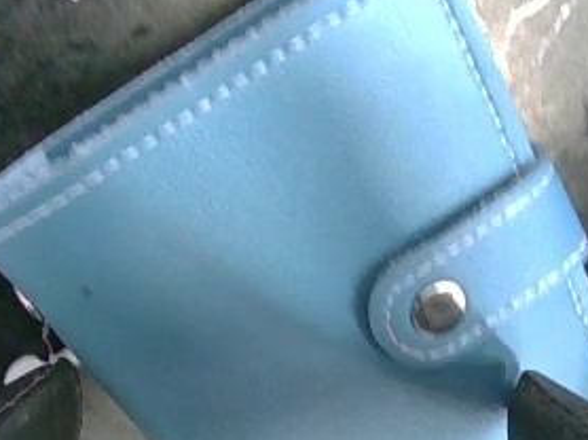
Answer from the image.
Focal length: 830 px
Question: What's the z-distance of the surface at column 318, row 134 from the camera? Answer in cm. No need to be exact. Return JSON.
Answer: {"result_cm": 12}

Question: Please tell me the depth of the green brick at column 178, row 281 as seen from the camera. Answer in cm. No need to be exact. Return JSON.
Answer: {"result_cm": null}

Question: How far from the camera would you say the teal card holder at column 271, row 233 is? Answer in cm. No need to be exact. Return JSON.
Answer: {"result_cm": 12}

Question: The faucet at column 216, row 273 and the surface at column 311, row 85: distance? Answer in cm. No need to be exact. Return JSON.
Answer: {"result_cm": null}

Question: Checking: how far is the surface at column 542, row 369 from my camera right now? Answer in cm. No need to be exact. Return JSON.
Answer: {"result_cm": 14}

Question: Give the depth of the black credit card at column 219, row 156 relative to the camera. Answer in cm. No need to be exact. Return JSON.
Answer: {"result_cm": null}

